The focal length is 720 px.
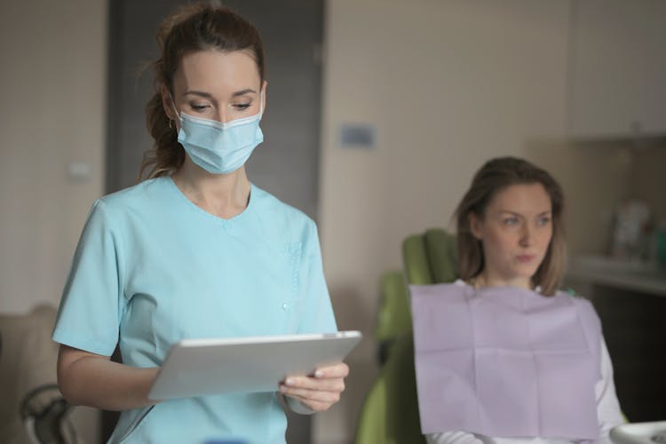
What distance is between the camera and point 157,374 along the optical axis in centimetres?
94

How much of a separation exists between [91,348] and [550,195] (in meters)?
1.31

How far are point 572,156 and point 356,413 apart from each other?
174 cm

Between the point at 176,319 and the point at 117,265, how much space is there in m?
0.12

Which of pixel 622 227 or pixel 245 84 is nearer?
pixel 245 84

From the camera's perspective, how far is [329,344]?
38.3 inches

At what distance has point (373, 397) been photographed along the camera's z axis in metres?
1.83

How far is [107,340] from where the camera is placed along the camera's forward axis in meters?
1.12

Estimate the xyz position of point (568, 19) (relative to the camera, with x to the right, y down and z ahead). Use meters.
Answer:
(1.22, -1.04, 3.72)

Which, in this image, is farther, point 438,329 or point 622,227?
point 622,227

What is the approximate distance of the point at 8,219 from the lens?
293 cm

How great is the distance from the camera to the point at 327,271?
11.1 ft

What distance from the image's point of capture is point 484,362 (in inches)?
70.6

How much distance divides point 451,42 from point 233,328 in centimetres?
268

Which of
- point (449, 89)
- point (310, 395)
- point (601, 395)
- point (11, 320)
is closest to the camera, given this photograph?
point (310, 395)

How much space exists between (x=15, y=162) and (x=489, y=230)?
200 centimetres

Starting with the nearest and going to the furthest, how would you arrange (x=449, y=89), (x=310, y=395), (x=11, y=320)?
(x=310, y=395) < (x=11, y=320) < (x=449, y=89)

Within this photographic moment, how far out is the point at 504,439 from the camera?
173 cm

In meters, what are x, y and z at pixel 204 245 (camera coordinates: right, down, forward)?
(-0.21, 0.04, 1.18)

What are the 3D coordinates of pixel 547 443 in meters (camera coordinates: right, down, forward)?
(0.51, 0.53, 1.73)

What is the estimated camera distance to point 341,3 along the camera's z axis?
329cm

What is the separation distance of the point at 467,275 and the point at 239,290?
3.11 feet

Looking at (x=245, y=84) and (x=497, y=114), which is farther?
(x=497, y=114)
